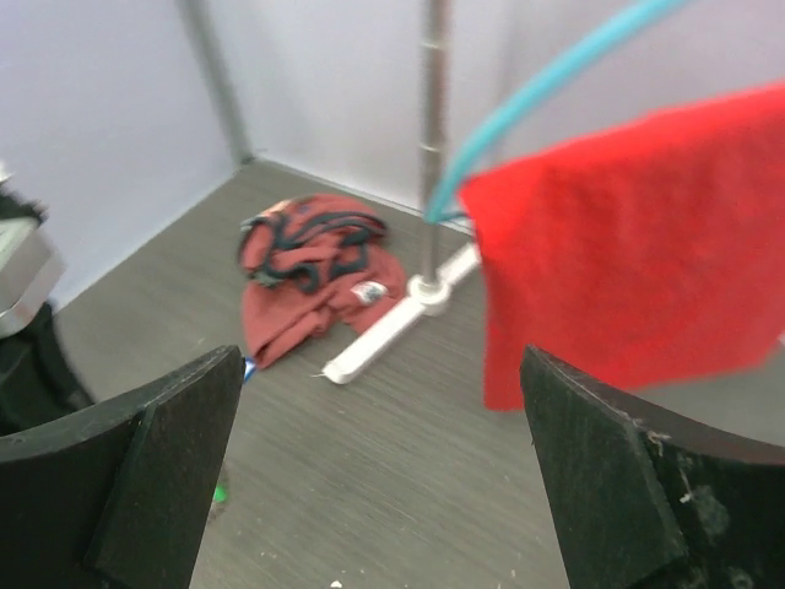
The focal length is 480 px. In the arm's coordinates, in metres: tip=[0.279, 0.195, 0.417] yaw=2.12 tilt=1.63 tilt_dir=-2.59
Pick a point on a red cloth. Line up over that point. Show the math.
Red cloth: pixel (638, 232)
Spot straight below the gripper: below the picture
Gap right in the picture ≈ 0.148 m
Gap up in the picture ≈ 0.138 m
Picture right, in the arm's axes = (cos(yaw), sin(yaw)) = (cos(2.12), sin(2.12)) = (-0.522, 0.853)
Picture up, in the arm's axes = (-sin(yaw), cos(yaw)) = (-0.853, -0.522)
Move = gap right * picture right + gap up * picture up = 0.148 * (-0.522, 0.853) + 0.138 * (-0.853, -0.522) = (-0.195, 0.054) m
New position = tip + move = (0.279, 0.195) + (-0.195, 0.054) = (0.084, 0.249) m
Distance to move = sqrt((-0.195)^2 + 0.054^2) = 0.202 m
Lined up before moving (within 0.02 m)? 0.202 >= 0.02, so no
